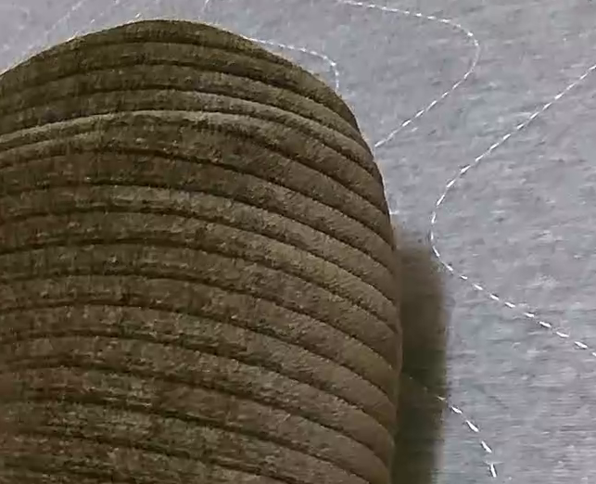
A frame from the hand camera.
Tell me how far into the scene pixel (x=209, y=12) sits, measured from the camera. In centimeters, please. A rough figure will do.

36 centimetres

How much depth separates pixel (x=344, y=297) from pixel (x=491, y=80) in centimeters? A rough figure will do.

13 centimetres

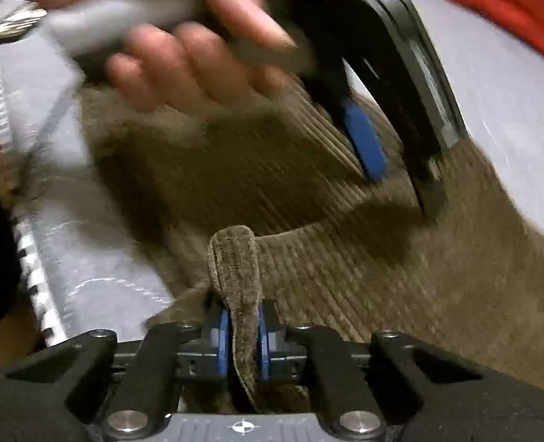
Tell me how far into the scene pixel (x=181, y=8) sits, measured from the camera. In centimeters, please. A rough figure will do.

16 centimetres

